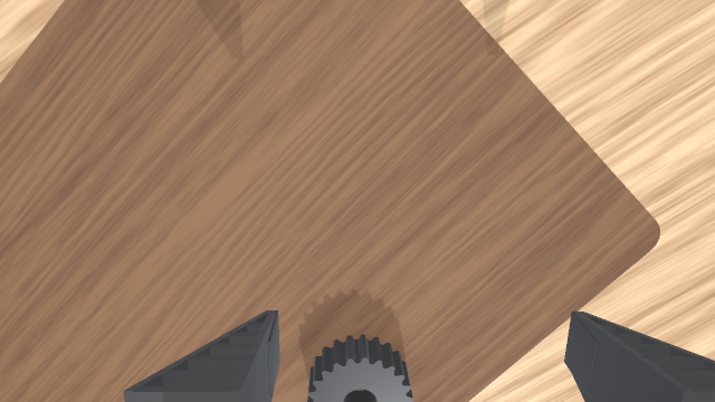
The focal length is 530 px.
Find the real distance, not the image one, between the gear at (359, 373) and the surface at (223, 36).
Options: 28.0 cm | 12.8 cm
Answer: 12.8 cm
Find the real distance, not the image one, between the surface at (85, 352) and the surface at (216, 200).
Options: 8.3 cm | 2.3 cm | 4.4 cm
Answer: 8.3 cm
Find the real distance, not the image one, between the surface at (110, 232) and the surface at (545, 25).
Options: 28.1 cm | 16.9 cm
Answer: 16.9 cm
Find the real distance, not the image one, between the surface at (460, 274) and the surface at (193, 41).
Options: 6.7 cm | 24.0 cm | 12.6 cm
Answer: 12.6 cm
